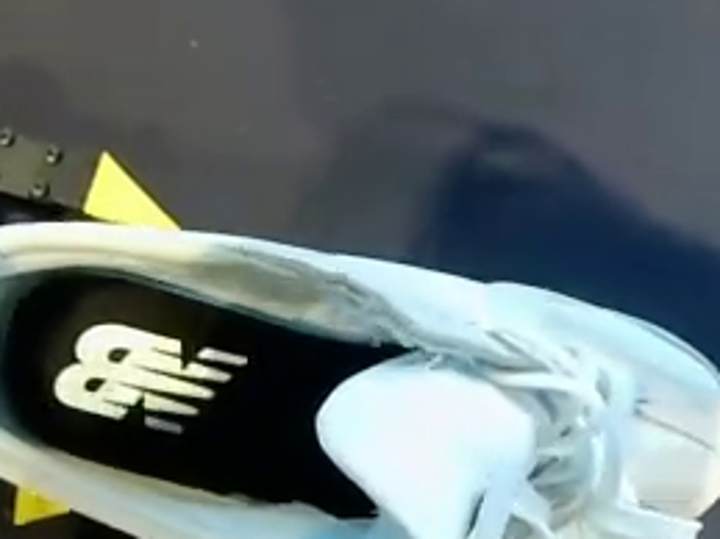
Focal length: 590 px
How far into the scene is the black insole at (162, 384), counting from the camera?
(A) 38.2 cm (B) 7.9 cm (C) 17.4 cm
C
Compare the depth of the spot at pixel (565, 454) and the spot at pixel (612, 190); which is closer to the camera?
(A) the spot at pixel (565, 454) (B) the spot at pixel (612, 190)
A
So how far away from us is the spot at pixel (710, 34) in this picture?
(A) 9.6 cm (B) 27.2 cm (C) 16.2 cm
B
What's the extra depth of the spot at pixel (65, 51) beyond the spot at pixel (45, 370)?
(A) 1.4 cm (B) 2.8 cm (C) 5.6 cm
C
